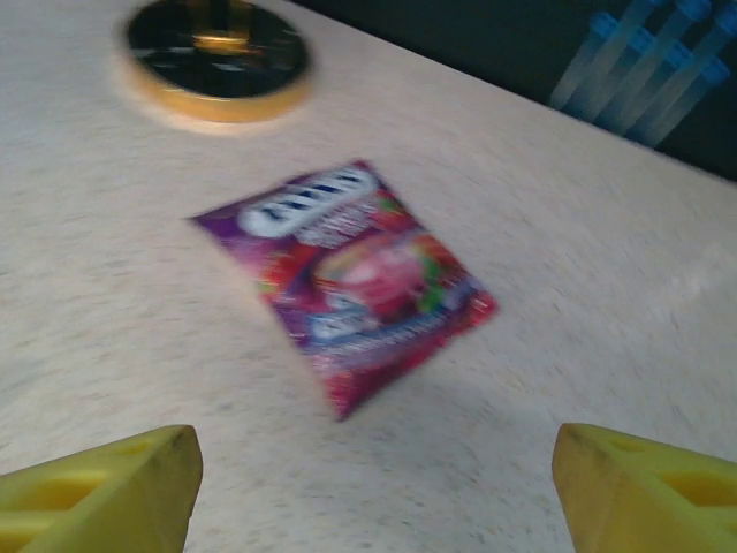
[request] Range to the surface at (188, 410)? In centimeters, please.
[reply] 23.2
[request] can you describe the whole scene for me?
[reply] a blurry view looks down on a pale, speckled surface with a purple and red packet with fruit pictures in the middle. yellow gripper fingers poke in at the bottom corners, and a round black base with a gold rim sits at the top left. at the top right, some translucent tube-like things with blue ends show against a dark background.
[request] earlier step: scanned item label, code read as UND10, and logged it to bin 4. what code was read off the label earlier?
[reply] the code read off the label was UND10.
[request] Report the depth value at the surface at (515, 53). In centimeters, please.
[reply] 46.2
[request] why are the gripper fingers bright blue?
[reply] they aren't, they're yellow.
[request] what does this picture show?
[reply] a shiny purple and red packet lies on a pale speckled surface between two yellow gripper fingers, with a round black and gold base behind it.
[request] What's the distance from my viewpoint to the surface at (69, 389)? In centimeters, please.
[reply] 22.4
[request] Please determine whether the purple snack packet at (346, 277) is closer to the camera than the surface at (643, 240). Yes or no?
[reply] yes
